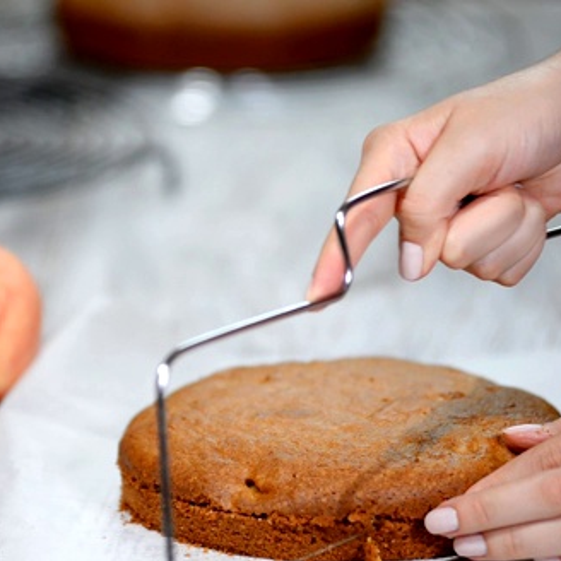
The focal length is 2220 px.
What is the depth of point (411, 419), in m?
0.900
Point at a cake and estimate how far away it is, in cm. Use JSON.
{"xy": [320, 457], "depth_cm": 86.7}
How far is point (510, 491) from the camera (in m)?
0.827
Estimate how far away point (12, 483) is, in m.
0.929
